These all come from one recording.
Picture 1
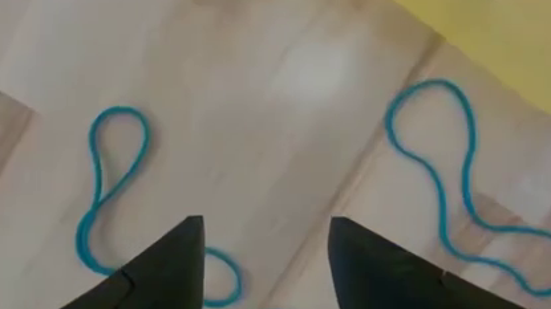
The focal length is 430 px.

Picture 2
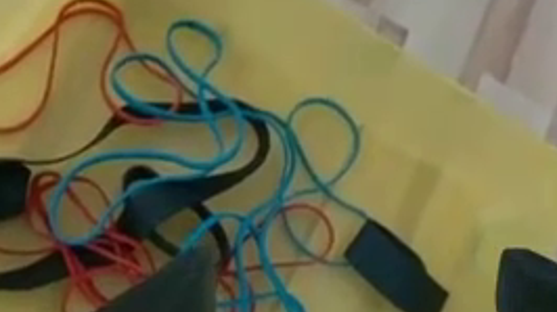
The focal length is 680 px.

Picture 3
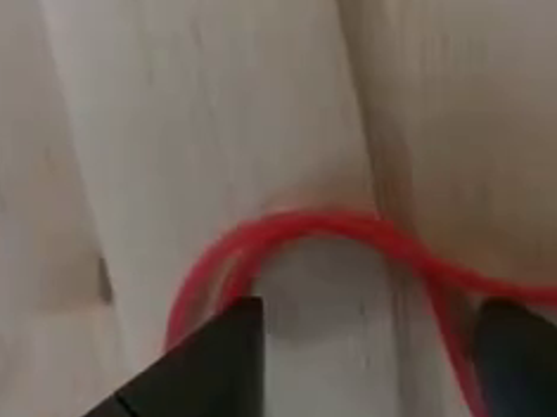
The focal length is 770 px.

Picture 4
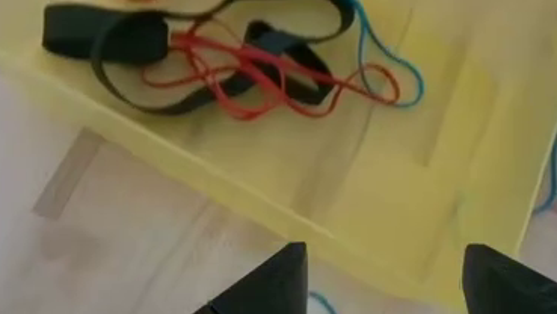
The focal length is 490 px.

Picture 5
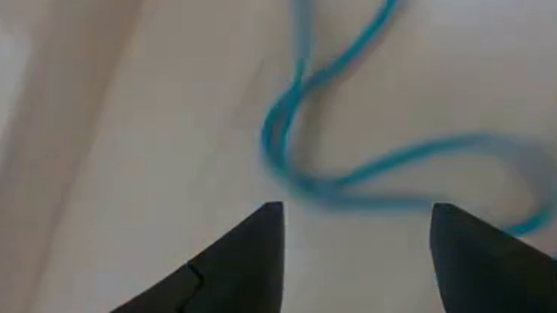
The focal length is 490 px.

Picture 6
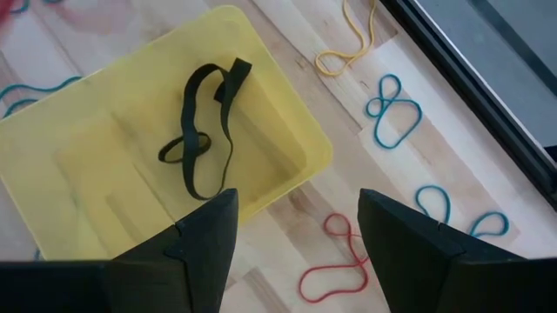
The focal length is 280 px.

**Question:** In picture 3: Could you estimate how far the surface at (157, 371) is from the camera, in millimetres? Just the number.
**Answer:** 81

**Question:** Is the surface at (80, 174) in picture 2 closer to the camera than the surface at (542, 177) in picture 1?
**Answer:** no

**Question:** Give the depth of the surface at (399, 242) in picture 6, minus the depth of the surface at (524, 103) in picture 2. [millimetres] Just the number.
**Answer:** -269

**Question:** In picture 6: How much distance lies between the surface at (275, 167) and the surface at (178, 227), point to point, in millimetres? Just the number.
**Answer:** 243

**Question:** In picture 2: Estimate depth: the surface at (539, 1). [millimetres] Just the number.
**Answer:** 371

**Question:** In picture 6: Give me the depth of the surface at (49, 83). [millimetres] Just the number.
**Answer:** 311

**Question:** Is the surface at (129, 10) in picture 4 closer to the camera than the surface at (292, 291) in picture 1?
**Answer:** no

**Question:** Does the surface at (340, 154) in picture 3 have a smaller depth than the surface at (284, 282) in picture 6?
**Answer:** yes

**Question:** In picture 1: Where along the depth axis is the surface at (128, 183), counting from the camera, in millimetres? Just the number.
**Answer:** 197

